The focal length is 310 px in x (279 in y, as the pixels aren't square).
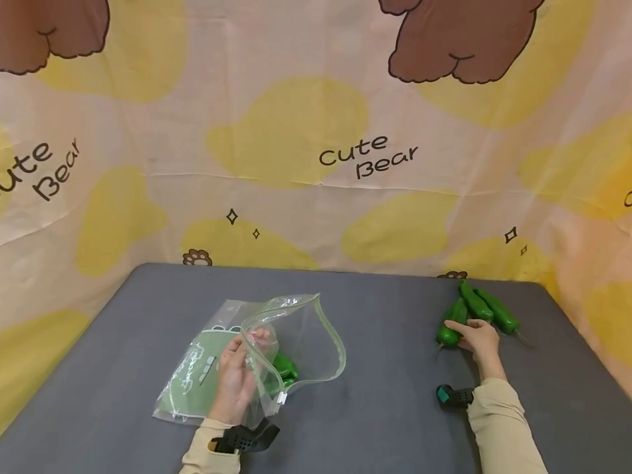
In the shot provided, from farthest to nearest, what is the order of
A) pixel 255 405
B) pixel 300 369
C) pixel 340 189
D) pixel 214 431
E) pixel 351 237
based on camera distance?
1. pixel 351 237
2. pixel 340 189
3. pixel 300 369
4. pixel 255 405
5. pixel 214 431

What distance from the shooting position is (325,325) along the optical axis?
47.9 centimetres

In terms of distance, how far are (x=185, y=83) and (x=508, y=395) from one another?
2.414 feet

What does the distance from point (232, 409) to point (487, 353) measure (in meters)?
0.41

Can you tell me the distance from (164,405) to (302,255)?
41.1 cm

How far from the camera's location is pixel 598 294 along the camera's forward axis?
0.60 meters

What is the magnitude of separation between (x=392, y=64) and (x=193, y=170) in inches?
16.64

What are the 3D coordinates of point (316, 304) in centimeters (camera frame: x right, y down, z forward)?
(0.1, 11.4, 47.4)

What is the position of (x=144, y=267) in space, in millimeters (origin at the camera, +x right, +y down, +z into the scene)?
(-424, 84, 772)

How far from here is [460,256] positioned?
73.0cm

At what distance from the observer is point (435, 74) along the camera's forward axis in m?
0.50

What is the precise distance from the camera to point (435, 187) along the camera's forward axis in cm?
61.7

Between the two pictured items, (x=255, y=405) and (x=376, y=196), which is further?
(x=376, y=196)

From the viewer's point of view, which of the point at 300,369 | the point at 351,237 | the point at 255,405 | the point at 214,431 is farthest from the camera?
the point at 351,237

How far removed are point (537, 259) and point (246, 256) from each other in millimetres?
700

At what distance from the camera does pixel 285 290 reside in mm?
736

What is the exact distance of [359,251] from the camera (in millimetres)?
732

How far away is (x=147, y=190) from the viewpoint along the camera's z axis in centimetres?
65.8

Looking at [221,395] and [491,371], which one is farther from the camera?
[491,371]

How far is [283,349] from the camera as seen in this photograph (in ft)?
1.88

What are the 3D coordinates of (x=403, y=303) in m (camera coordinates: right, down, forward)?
(0.201, 0.169, 0.713)

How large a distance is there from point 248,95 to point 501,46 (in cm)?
40.2

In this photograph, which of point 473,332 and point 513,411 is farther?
point 473,332
